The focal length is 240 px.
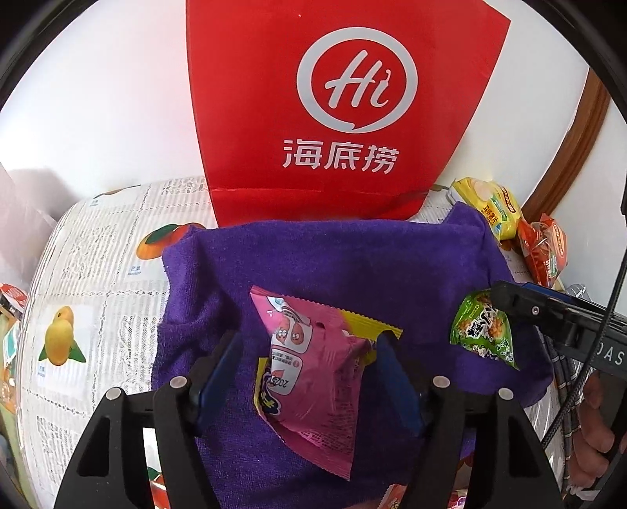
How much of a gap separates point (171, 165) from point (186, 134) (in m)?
0.051

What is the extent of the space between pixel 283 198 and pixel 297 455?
0.205 meters

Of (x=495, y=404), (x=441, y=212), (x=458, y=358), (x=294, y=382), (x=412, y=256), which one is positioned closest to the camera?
(x=495, y=404)

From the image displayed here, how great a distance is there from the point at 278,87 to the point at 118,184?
29.2 centimetres

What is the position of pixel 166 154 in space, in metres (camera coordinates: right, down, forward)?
(-0.185, -0.153, 0.246)

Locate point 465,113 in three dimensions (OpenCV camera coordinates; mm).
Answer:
(132, -133, 137)

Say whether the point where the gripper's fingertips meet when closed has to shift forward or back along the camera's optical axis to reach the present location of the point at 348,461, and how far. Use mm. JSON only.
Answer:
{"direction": "back", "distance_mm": 19}

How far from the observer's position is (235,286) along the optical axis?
0.615 feet

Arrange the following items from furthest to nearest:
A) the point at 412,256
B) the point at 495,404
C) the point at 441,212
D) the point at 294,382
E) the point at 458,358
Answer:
the point at 441,212, the point at 412,256, the point at 458,358, the point at 294,382, the point at 495,404

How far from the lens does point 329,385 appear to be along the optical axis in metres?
0.111

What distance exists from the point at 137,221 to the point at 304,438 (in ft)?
0.921

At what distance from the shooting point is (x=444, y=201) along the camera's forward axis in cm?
32.3

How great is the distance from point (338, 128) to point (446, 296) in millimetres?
187

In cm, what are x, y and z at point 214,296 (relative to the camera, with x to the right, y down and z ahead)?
(-7.0, 1.9, 17.0)

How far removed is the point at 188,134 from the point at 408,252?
0.949 feet

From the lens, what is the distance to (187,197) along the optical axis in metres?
0.259

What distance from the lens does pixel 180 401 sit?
63 millimetres

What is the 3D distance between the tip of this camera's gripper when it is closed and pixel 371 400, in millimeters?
80

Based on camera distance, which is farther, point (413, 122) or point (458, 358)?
point (458, 358)

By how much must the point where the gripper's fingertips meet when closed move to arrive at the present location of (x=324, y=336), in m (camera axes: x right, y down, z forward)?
(0.008, -0.001, -0.008)

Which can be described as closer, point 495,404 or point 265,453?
point 495,404

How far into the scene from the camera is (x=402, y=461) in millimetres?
122

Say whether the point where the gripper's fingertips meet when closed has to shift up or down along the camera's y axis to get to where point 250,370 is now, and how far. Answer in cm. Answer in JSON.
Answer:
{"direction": "down", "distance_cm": 3.6}

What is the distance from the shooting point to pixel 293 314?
0.124 m

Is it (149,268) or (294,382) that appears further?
(149,268)

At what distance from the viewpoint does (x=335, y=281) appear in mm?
207

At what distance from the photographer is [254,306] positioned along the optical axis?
0.608 ft
